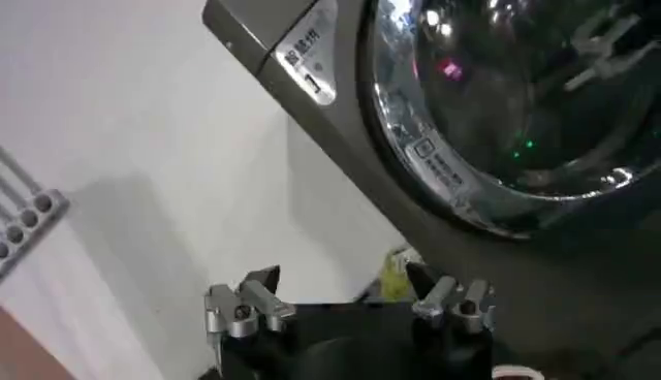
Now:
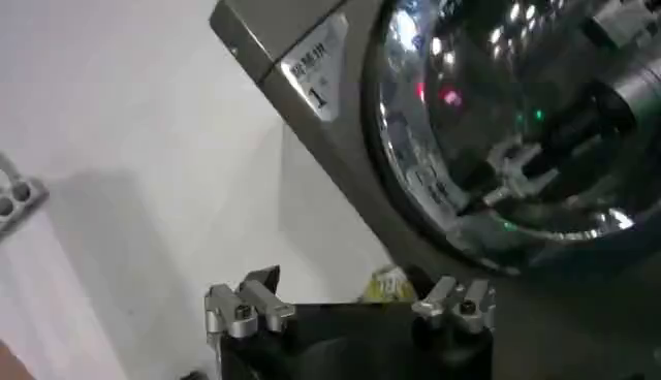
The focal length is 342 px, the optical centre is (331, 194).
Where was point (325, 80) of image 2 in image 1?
[320, 64]
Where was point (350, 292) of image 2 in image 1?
[365, 275]
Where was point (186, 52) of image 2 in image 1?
[184, 52]
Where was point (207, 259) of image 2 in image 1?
[224, 254]
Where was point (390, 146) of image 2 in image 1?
[388, 124]
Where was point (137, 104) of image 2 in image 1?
[143, 109]
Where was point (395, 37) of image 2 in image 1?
[384, 15]
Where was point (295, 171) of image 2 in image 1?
[302, 160]
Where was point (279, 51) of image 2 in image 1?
[272, 40]
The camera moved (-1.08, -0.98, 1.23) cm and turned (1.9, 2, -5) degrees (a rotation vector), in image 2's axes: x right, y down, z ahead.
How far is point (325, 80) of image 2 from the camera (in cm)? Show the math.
Same point in image 1: (320, 64)
Lens distortion: small
Corrected for the turn = (320, 64) rotated by (-1.9, -2, 5) degrees = (319, 76)
Disparity in x = 319 - 325 = -6 px, too small to triangulate
Depth ≈ 53.1 cm
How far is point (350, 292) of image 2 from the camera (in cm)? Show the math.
Same point in image 1: (365, 275)
Lens distortion: small
Corrected for the turn = (365, 275) rotated by (-1.9, -2, 5) degrees = (346, 289)
Disparity in x = 346 - 350 = -4 px, too small to triangulate
Depth ≈ 126.3 cm
